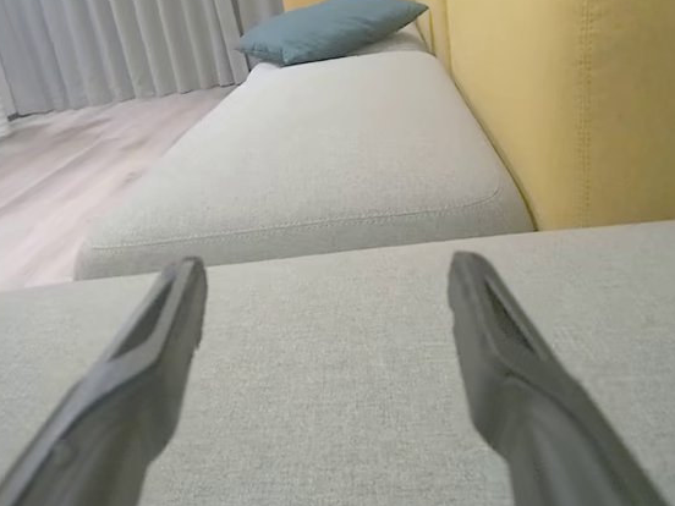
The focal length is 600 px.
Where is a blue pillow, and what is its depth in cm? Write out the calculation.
Position in the image: (320, 32)
Edge pixels: (248, 54), (416, 1)
Apparent size = √((416 - 248)² + (54 - 1)²) = 176 px
Real size ≈ 53.2 cm
Depth = focal length · real size / apparent size = 600 · 53.2 / 176 = 181.4 cm
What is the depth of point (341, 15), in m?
1.810
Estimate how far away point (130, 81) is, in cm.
398.1
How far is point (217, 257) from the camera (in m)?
0.710
